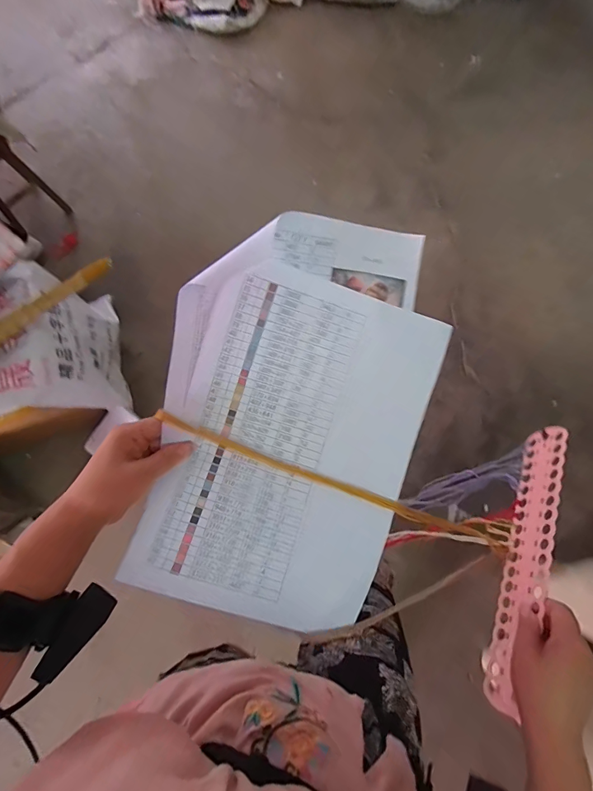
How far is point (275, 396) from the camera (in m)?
0.324
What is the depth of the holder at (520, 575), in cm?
41.8
